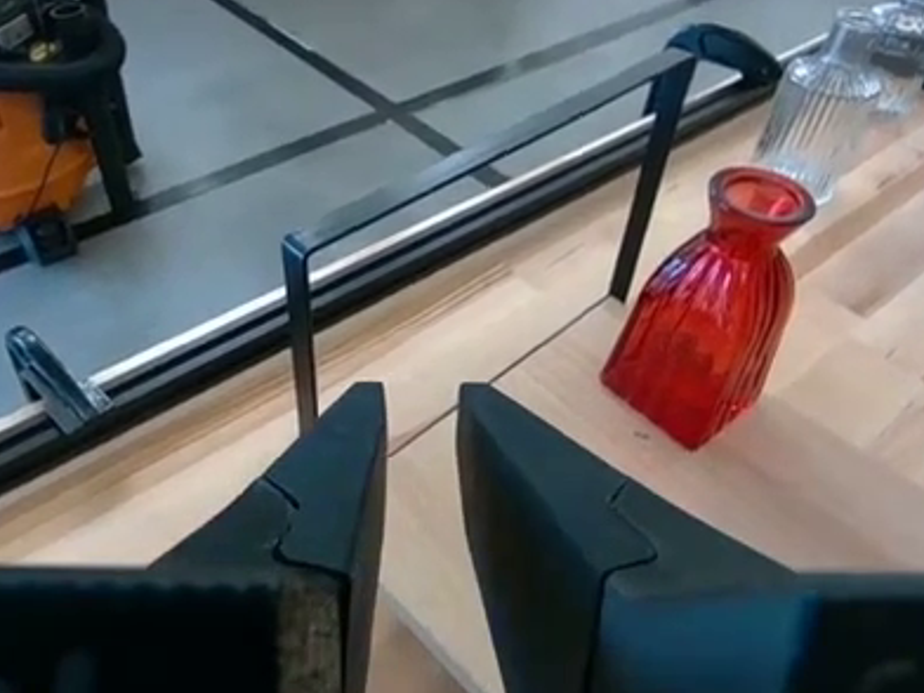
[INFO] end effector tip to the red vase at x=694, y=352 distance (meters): 0.237
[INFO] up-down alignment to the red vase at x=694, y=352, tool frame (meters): down: 0.076
